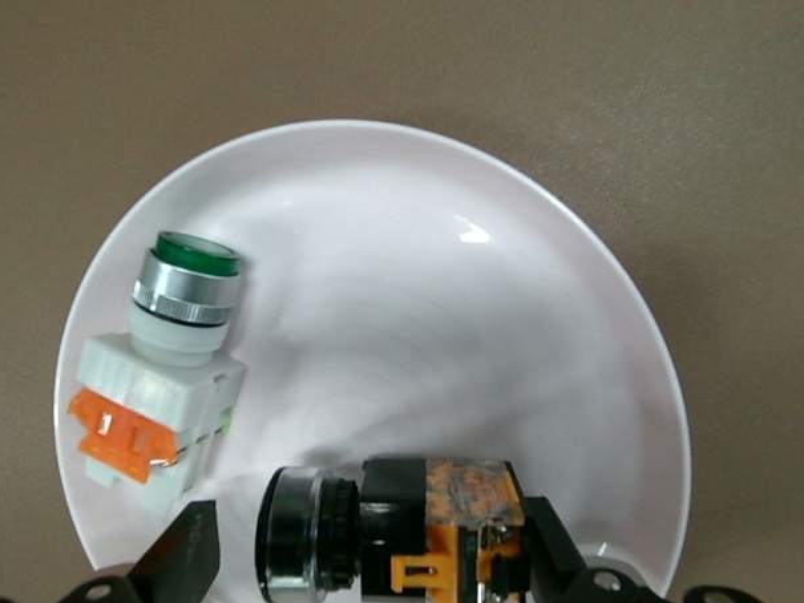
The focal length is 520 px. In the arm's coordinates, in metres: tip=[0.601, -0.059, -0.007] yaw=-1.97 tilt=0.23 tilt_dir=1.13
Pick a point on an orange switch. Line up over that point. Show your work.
Orange switch: at (386, 533)
Spot straight below the gripper: (369, 507)
Gap right in the picture ≈ 0.015 m
Gap up in the picture ≈ 0.011 m (measured parallel to the ground, though from here the point appears below the landing spot)
Picture right, in the arm's axes = (cos(yaw), sin(yaw)) = (cos(-1.97), sin(-1.97)) = (-0.389, -0.921)
Picture up, in the arm's axes = (-sin(yaw), cos(yaw)) = (0.921, -0.389)
Move = gap right × picture right + gap up × picture up = 0.015 × (-0.389, -0.921) + 0.011 × (0.921, -0.389) = (0.004, -0.018) m
New position = tip + move = (0.601, -0.059) + (0.004, -0.018) = (0.605, -0.077) m
Distance to move = √(0.004² + (-0.018)²) = 0.018 m
Already lined up (within 0.02 m)? 0.018 < 0.02, so yes
